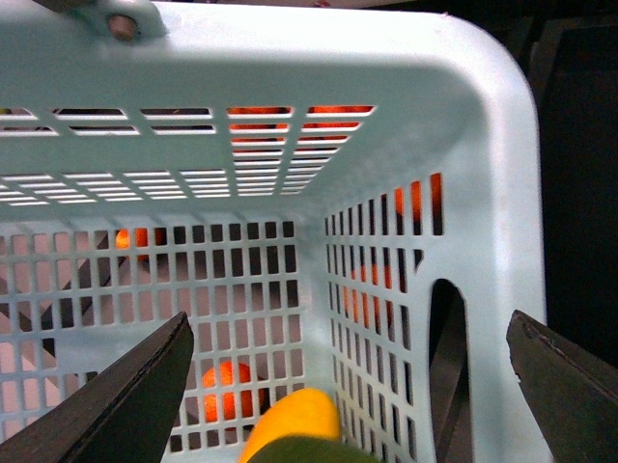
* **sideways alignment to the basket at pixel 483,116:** Right: 2.0 in.
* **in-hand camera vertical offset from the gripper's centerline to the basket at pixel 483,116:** Up: 1.6 in.
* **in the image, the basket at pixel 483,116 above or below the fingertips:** Above.
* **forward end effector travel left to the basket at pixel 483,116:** 2.2 in.
